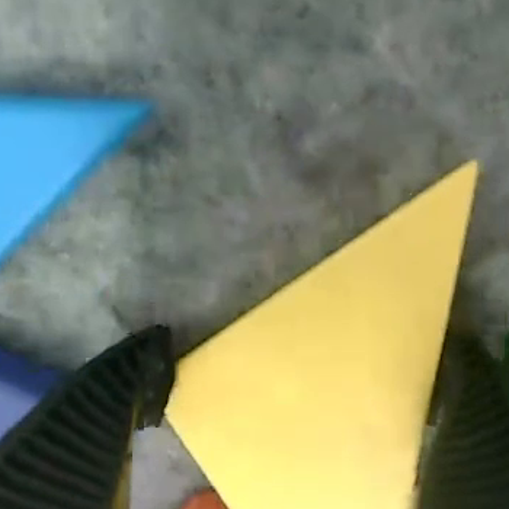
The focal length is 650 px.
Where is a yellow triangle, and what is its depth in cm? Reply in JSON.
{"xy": [298, 407], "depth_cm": 11.3}
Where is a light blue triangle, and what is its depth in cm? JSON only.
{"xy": [10, 154], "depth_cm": 10.1}
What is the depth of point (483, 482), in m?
0.09
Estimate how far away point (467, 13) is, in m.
0.10
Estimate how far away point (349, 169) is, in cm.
10.8
